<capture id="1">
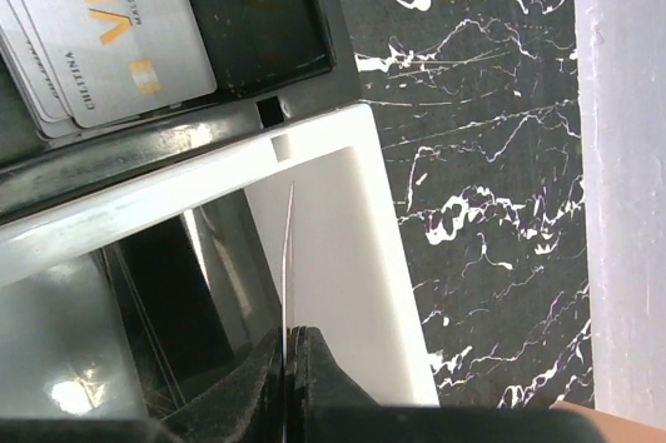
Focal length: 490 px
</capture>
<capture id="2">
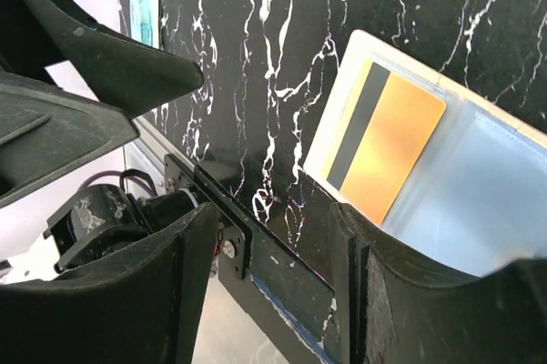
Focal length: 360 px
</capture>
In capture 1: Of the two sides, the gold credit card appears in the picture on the left.
